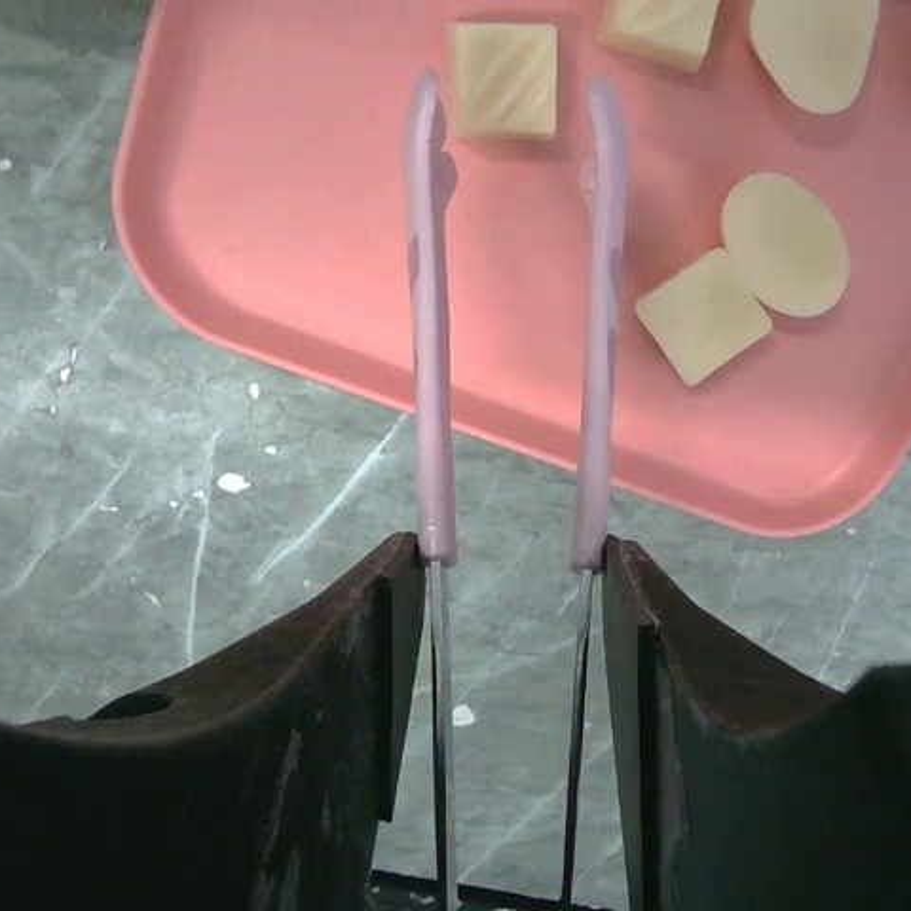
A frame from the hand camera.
Operator: The pink tray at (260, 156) left of the gripper?
Robot: yep
Operator: Distance the end effector must still advance to draw even with the pink tray? Report lengths in inches. Reply in plain English.
Robot: In the gripper's forward direction, the gap from the tips to the pink tray measures 4.1 inches.
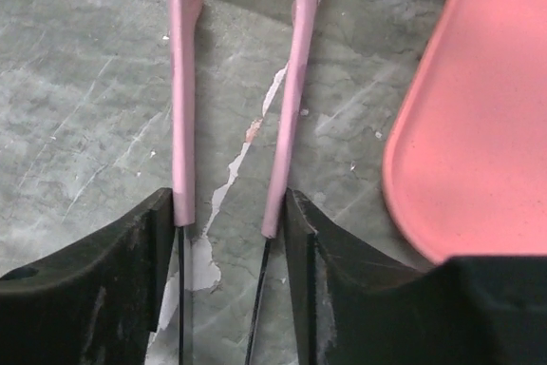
Operator: The pink tray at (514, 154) left of the gripper?
Robot: nope
Operator: Distance the end effector must still advance to draw even with the pink tray? Report lengths in inches. Reply in plain English.
Robot: In the gripper's forward direction, the gap from the tips to the pink tray measures 0.5 inches.
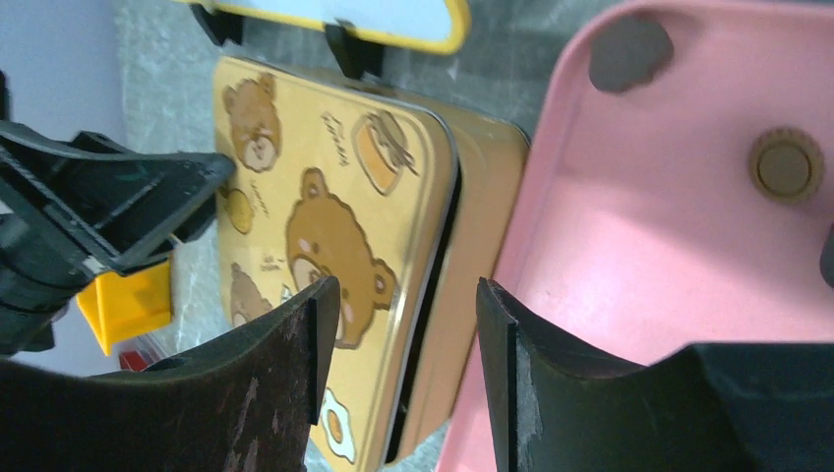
Operator: The pink tray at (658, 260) left of the gripper?
Robot: nope
Operator: Distance the end effector must still advance to draw even with the pink tray? Report lengths in inches. Reply in plain English.
Robot: In the gripper's forward direction, the gap from the tips to the pink tray measures 0.8 inches.
